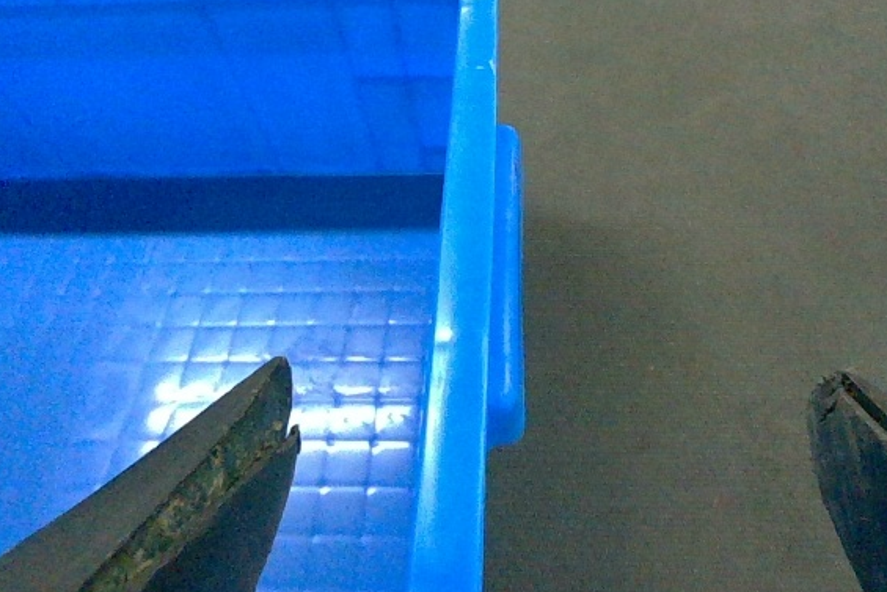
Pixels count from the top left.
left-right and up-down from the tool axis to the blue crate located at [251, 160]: left 6.6 in and down 3.5 in
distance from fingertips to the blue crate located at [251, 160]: 13.5 in
